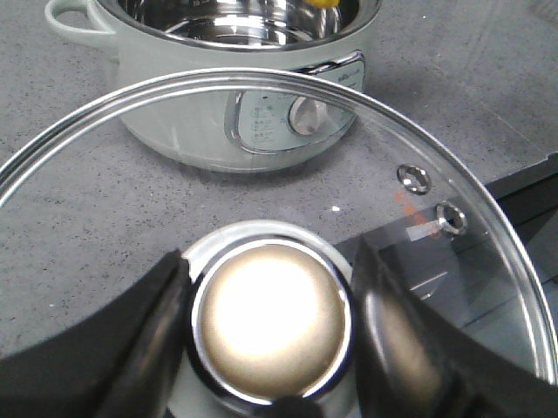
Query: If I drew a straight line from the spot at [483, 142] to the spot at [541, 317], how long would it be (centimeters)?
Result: 31.7 cm
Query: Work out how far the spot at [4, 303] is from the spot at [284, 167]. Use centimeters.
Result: 23.0 cm
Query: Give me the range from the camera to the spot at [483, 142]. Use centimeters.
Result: 45.0 cm
